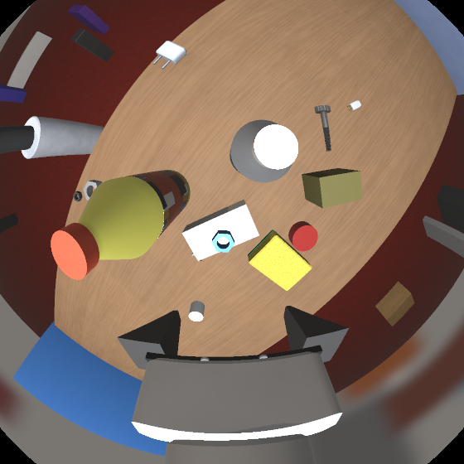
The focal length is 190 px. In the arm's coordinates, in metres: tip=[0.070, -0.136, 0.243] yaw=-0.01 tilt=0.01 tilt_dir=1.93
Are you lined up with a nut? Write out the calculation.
Nut: pixel (223, 246)
Spot straight below the gripper: (229, 240)
Gap right in the picture: about -0.009 m
Gap up in the picture: about 0.008 m, ignoring height (the point only appears below the landing spot because of the viewpoint)
Picture right, in the arm's axes = (cos(yaw), sin(yaw)) = (cos(-0.01), sin(-0.01)) = (1.000, -0.010)
Picture up, in the arm's axes = (-sin(yaw), cos(yaw)) = (0.010, 1.000)
Move = gap right * picture right + gap up * picture up = -0.009 * (1.000, -0.010) + 0.008 * (0.010, 1.000) = (-0.009, 0.008) m
New position = tip + move = (0.070, -0.136) + (-0.009, 0.008) = (0.061, -0.128) m
Distance to move = sqrt((-0.009)^2 + 0.008^2) = 0.012 m
Lined up (within 0.02 m)? 0.012 < 0.02, so yes
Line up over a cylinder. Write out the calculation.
Cylinder: pixel (302, 236)
Spot straight below the gripper: (229, 240)
Gap right in the picture: about 0.110 m
Gap up in the picture: about 0.010 m
Picture right, in the arm's axes = (cos(yaw), sin(yaw)) = (cos(-0.01), sin(-0.01)) = (1.000, -0.010)
Picture up, in the arm's axes = (-sin(yaw), cos(yaw)) = (0.010, 1.000)
Move = gap right * picture right + gap up * picture up = 0.110 * (1.000, -0.010) + 0.010 * (0.010, 1.000) = (0.110, 0.009) m
New position = tip + move = (0.070, -0.136) + (0.110, 0.009) = (0.180, -0.127) m
Distance to move = sqrt(0.110^2 + 0.009^2) = 0.110 m
Lined up to begin with (within 0.02 m)? 0.110 >= 0.02, so no
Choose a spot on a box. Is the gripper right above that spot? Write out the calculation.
Box: pixel (223, 221)
Spot straight below the gripper: (229, 240)
Gap right in the picture: about -0.007 m
Gap up in the picture: about 0.041 m
Picture right, in the arm's axes = (cos(yaw), sin(yaw)) = (cos(-0.01), sin(-0.01)) = (1.000, -0.010)
Picture up, in the arm's axes = (-sin(yaw), cos(yaw)) = (0.010, 1.000)
Move = gap right * picture right + gap up * picture up = -0.007 * (1.000, -0.010) + 0.041 * (0.010, 1.000) = (-0.007, 0.041) m
New position = tip + move = (0.070, -0.136) + (-0.007, 0.041) = (0.063, -0.095) m
Distance to move = sqrt((-0.007)^2 + 0.041^2) = 0.042 m
Lined up (within 0.02 m)? 0.042 >= 0.02, so no
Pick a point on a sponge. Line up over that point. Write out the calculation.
Sponge: pixel (278, 261)
Spot straight below the gripper: (229, 240)
Gap right in the picture: about 0.073 m
Gap up in the picture: about -0.027 m
Picture right, in the arm's axes = (cos(yaw), sin(yaw)) = (cos(-0.01), sin(-0.01)) = (1.000, -0.010)
Picture up, in the arm's axes = (-sin(yaw), cos(yaw)) = (0.010, 1.000)
Move = gap right * picture right + gap up * picture up = 0.073 * (1.000, -0.010) + (-0.027) * (0.010, 1.000) = (0.073, -0.028) m
New position = tip + move = (0.070, -0.136) + (0.073, -0.028) = (0.143, -0.164) m
Distance to move = sqrt(0.073^2 + (-0.028)^2) = 0.078 m
Lined up to begin with (within 0.02 m)? 0.078 >= 0.02, so no
